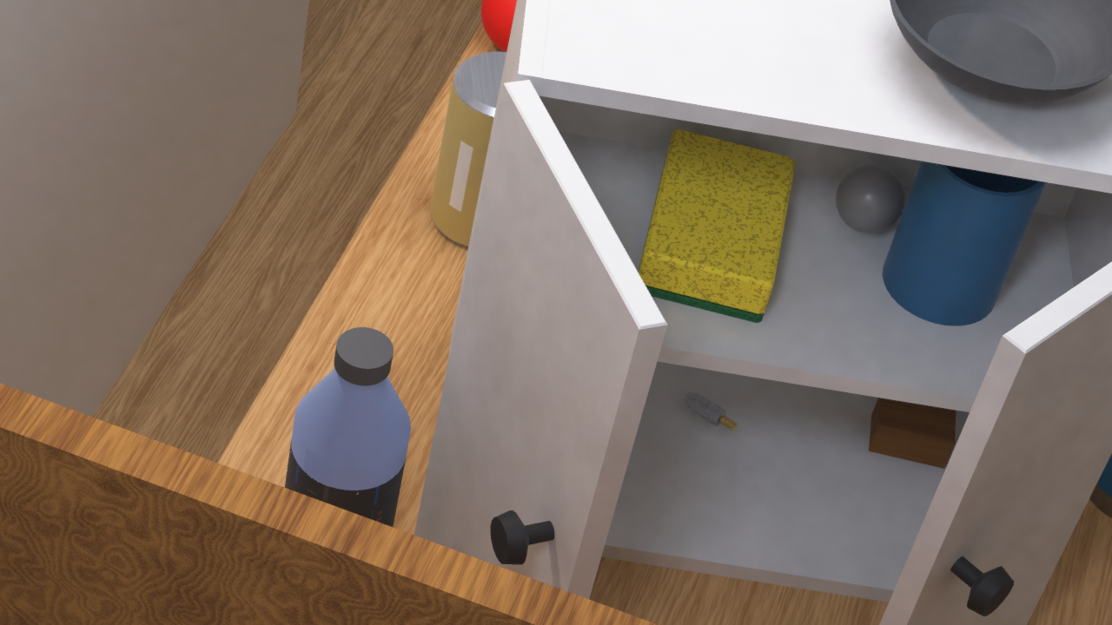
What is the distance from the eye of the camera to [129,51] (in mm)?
2160

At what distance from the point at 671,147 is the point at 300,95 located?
1.51m

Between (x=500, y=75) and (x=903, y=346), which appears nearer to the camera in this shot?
(x=903, y=346)

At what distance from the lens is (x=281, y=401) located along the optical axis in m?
1.49

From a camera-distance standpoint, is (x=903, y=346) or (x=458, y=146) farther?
(x=458, y=146)

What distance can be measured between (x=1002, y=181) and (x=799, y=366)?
0.16 metres

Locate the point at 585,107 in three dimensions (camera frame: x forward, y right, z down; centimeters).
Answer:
(141.4, 1.7, -12.0)

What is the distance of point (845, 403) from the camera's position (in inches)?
61.06

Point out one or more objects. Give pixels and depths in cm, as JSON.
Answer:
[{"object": "mug", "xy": [957, 241], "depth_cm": 132.2}, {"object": "sponge", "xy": [717, 226], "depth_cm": 134.5}]

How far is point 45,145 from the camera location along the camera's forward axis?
2033 millimetres

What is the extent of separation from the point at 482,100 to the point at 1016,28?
38.3 cm

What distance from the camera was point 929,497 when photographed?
150.5 cm

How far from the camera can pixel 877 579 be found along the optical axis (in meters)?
1.45

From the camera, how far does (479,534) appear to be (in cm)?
131.7

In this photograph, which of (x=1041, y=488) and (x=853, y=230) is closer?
(x=1041, y=488)

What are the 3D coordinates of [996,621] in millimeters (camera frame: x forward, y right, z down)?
(1384, 252, 177)

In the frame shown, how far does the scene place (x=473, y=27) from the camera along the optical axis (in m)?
2.99

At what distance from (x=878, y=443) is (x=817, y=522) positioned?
0.07m
